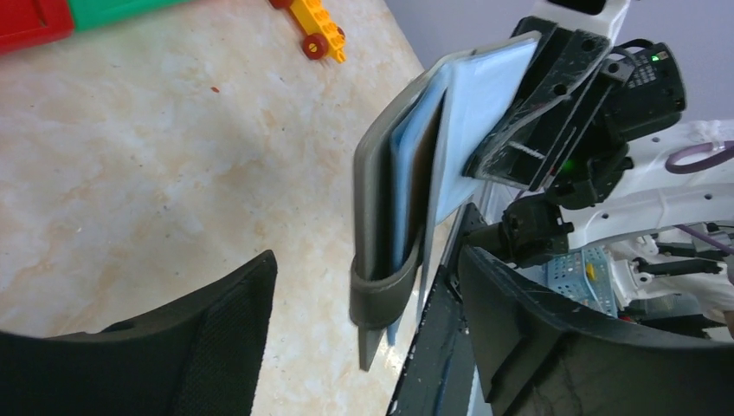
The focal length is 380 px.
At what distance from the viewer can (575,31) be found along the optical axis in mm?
226

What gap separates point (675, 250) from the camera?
4.048 ft

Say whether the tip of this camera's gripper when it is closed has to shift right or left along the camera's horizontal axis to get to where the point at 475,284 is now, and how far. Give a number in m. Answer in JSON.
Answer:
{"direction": "right", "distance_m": 0.036}

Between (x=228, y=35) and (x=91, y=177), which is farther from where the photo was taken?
(x=228, y=35)

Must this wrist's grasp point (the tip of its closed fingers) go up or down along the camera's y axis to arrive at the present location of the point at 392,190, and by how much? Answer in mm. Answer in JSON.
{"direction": "up", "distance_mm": 24}

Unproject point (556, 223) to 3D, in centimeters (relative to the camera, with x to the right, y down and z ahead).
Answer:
(23.4, 1.9, 47.8)

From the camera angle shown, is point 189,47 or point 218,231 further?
point 189,47

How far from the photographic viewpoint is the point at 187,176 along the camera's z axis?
10.77 inches

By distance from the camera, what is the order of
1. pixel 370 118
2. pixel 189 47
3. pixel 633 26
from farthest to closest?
pixel 633 26
pixel 370 118
pixel 189 47

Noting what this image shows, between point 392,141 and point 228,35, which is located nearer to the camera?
point 392,141

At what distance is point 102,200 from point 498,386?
0.789ft

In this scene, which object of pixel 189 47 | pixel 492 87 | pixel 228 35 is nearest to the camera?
pixel 492 87

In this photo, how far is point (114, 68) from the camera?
10.11 inches

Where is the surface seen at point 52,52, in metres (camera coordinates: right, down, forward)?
(-0.200, -0.097, 0.230)

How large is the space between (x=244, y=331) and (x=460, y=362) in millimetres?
416

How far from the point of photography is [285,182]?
1.132ft

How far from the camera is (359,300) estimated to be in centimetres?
11.9

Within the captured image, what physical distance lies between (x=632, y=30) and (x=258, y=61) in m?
0.592

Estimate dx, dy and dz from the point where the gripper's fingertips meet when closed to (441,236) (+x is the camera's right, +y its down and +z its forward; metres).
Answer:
(0.099, 0.022, 0.399)

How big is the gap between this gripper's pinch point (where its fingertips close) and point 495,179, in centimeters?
11.1

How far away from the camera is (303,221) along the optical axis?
348 mm

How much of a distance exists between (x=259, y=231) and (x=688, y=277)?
5.396ft

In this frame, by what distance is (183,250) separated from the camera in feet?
0.835

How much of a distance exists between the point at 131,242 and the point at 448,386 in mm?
360

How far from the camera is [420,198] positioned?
0.127 metres

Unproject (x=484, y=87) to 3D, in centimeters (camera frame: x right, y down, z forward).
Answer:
(5.0, -5.4, 16.9)

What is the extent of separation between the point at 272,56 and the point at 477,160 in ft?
0.926
